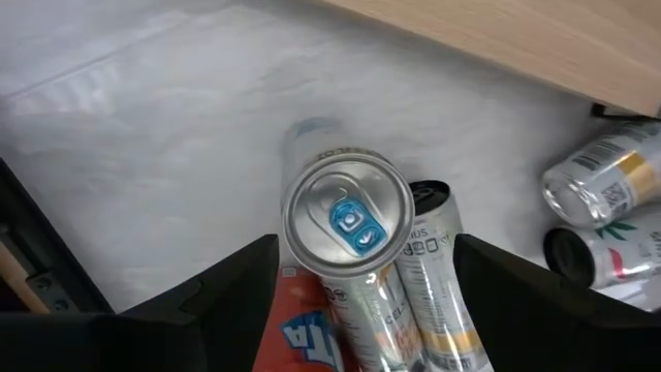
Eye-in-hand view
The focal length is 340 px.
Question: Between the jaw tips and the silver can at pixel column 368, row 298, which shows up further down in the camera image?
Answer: the silver can at pixel column 368, row 298

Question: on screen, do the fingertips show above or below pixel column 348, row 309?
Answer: above

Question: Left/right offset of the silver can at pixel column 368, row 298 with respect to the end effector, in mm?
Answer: 14 mm right

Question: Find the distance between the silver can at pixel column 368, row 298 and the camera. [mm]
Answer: 234 mm

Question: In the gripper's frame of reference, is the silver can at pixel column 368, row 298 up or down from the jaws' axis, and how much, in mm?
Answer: 96 mm down

